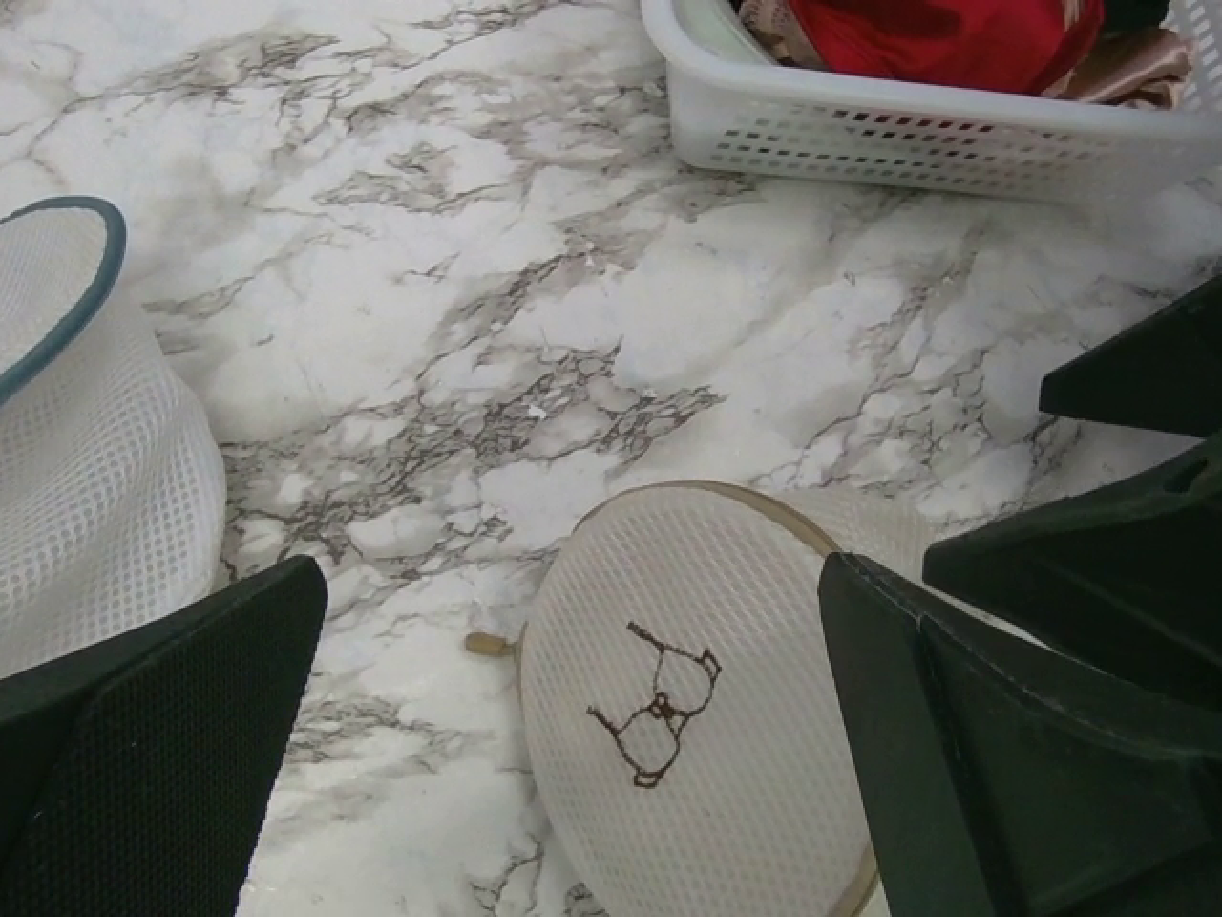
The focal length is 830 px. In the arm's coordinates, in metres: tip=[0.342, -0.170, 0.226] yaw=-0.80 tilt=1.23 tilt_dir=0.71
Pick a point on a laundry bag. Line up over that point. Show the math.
Laundry bag: pixel (692, 746)
Spot straight below the gripper: (505, 687)
Gap right in the picture ~ 0.058 m
Gap up in the picture ~ -0.026 m
Picture right, in the arm's axes = (cos(yaw), sin(yaw)) = (cos(-0.80), sin(-0.80)) = (0.697, -0.717)
Picture up, in the arm's axes = (-sin(yaw), cos(yaw)) = (0.717, 0.697)
Move = gap right * picture right + gap up * picture up = 0.058 * (0.697, -0.717) + (-0.026) * (0.717, 0.697) = (0.022, -0.060) m
Goal = tip + move = (0.342, -0.170) + (0.022, -0.060) = (0.364, -0.230) m
Distance to move = sqrt(0.022**2 + (-0.060)**2) = 0.064 m
Already lined up (within 0.02 m)? 0.064 >= 0.02, so no
